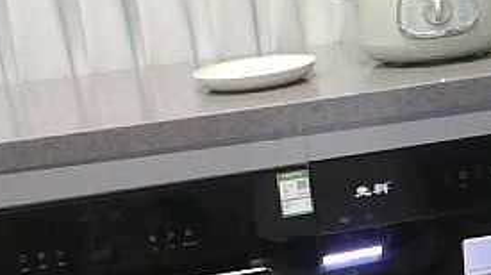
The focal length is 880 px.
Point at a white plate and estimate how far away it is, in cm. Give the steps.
Location: (268, 77)
Endpoints: (199, 80), (311, 66)
Size in pixels = sqrt((311 - 199)^2 + (80 - 66)^2) = 113 px
Physical size: about 17.1 cm
Depth = focal length * physical size / size in pixels = 880 * 17.1 / 113 = 133.2 cm
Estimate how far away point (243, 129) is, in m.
1.218
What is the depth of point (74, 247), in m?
1.235
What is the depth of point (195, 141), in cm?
121.5
